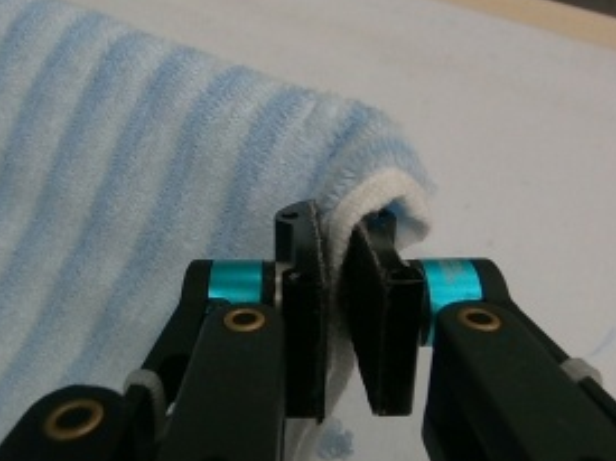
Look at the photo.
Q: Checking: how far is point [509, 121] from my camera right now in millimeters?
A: 234 millimeters
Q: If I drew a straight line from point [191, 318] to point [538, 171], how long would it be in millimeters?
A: 188 millimeters
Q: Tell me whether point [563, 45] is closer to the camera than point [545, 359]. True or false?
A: false
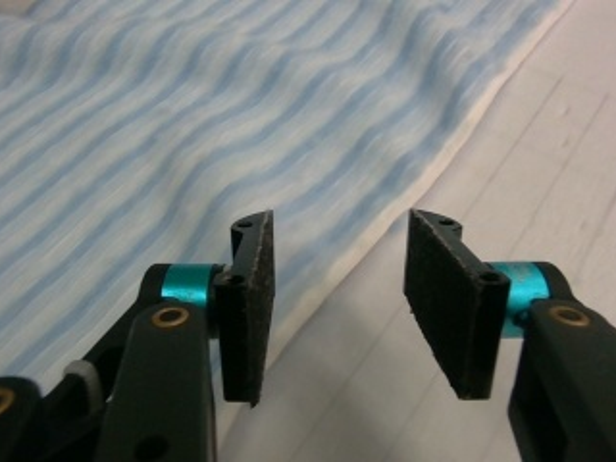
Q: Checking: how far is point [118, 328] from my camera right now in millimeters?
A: 72 millimeters
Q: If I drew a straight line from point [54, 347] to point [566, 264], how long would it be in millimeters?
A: 168 millimeters
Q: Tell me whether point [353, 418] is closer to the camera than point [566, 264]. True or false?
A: true
